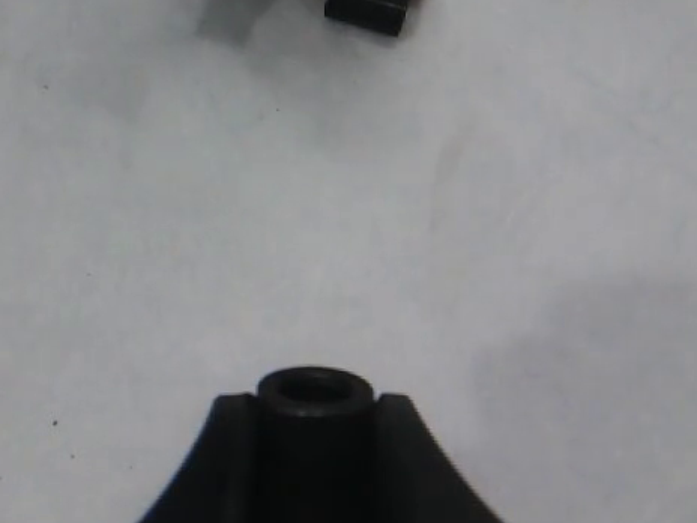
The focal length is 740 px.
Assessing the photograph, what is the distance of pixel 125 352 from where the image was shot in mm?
290

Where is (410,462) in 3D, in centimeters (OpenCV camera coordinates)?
(0.8, 2.5, 9.5)

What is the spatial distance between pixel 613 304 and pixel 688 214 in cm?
5.1

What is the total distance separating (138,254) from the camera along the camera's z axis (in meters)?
0.295

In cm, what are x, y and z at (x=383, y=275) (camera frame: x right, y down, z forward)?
(1.4, 0.6, 30.3)

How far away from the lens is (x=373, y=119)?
31.1 cm

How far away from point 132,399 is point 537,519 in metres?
0.163

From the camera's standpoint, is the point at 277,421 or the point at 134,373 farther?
the point at 134,373

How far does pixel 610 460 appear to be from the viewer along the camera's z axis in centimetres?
30.4

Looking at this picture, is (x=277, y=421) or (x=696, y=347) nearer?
(x=277, y=421)

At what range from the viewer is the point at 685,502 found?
30.5 cm

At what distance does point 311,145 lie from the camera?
0.307 meters

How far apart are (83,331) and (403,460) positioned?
0.731 ft

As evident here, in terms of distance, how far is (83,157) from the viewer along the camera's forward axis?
297 mm

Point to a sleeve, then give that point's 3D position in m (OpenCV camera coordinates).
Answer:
(313,421), at (-0.005, 0.022, 0.105)

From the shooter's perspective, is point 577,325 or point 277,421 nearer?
point 277,421

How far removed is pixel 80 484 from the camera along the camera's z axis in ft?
0.927
